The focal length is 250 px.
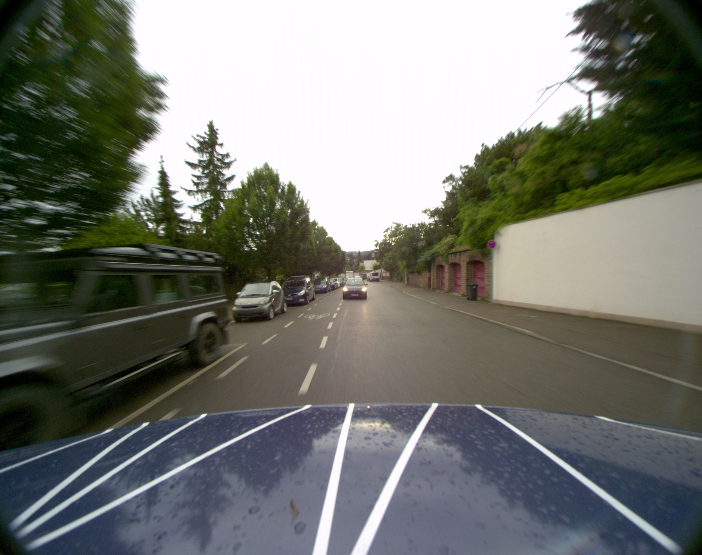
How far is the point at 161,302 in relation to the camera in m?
4.10

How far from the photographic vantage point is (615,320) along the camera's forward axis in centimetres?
649

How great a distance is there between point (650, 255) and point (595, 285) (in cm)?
146

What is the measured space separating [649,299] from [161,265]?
10.2 meters

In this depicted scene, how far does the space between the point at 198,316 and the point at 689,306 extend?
983 centimetres

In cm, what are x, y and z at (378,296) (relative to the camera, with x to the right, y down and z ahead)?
(206, 133, 1965)

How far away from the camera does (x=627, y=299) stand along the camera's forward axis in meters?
6.19

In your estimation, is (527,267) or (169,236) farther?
(169,236)

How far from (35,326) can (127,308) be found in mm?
897

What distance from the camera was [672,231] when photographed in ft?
17.4

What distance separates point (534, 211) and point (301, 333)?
37.3 ft

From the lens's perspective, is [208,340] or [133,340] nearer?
[133,340]

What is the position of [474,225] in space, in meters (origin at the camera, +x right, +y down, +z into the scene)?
(6.35, -2.86, 12.86)

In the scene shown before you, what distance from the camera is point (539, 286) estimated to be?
9.12m

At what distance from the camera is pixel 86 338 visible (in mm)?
2731

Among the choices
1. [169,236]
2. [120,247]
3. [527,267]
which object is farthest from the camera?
[169,236]

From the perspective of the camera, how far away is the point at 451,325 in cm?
825

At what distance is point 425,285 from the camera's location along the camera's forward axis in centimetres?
2503

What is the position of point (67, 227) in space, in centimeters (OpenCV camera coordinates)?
(-517, -95, 446)

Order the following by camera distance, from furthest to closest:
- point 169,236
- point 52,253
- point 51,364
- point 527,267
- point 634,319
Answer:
1. point 169,236
2. point 527,267
3. point 634,319
4. point 52,253
5. point 51,364

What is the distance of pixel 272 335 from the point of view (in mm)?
7520

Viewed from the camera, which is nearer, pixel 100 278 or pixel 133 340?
pixel 100 278

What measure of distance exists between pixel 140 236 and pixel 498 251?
58.7 ft
